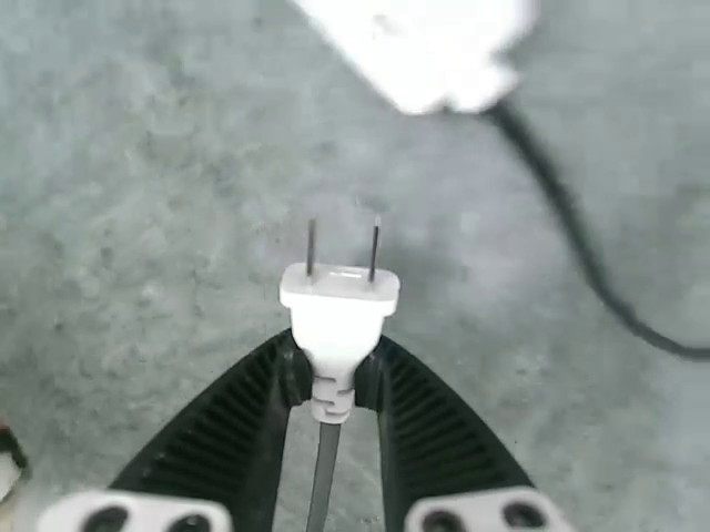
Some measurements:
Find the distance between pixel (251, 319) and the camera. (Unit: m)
0.147
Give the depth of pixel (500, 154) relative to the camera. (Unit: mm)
122
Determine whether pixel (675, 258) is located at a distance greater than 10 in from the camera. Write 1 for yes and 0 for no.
0
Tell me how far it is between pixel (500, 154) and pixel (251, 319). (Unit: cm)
8.3
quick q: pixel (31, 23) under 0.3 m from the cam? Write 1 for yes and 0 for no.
1
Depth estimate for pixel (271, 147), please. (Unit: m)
0.124
